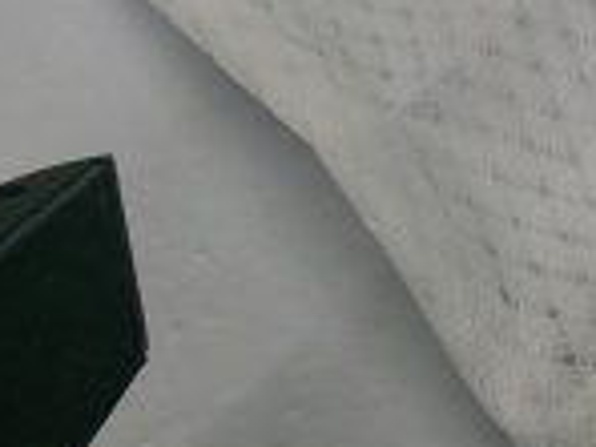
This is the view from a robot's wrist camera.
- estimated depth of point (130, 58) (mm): 161
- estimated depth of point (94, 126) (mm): 157
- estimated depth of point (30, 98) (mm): 162
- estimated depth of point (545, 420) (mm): 118
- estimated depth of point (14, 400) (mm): 80
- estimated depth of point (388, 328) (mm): 130
